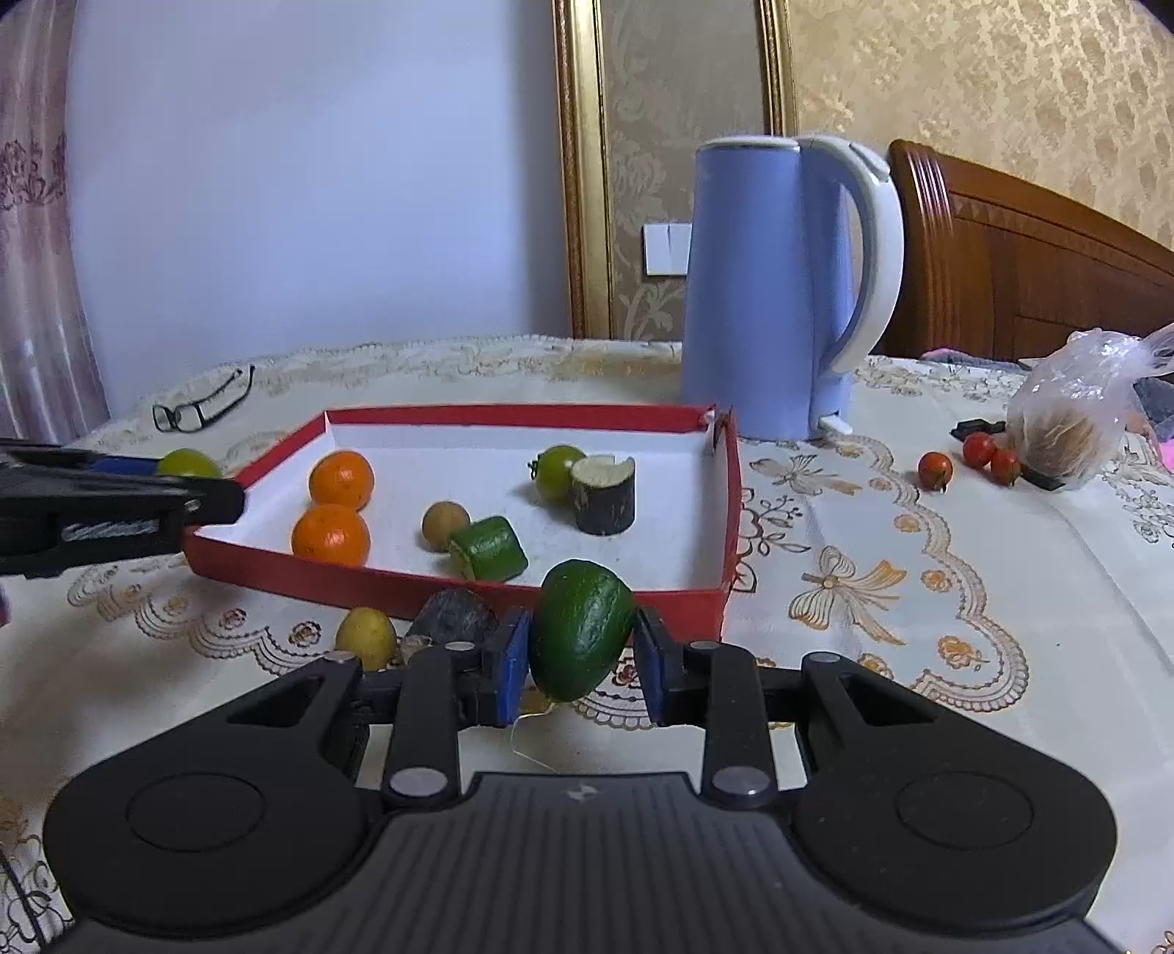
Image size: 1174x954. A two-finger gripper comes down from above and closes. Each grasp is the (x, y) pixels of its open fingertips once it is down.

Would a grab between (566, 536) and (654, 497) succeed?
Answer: Yes

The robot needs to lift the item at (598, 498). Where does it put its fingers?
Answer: [[548, 511], [661, 514]]

